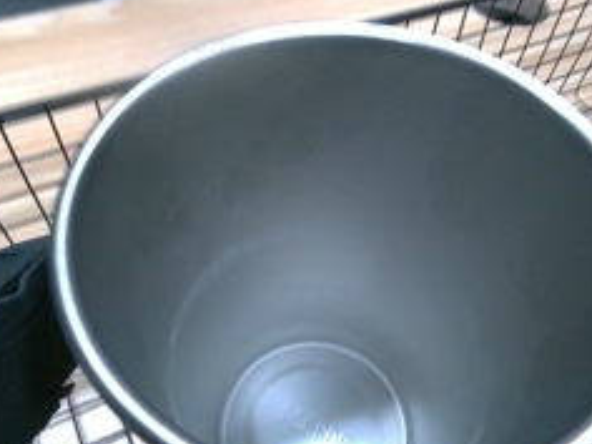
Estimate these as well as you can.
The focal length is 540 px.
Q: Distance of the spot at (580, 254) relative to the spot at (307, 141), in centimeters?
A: 6
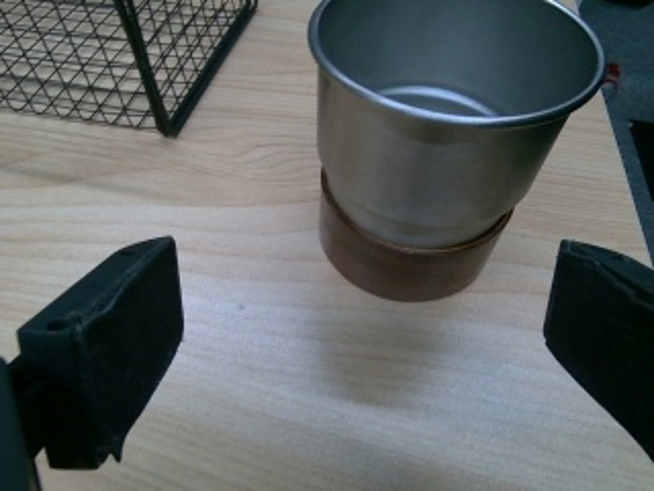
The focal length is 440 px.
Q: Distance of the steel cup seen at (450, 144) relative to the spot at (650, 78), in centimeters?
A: 165
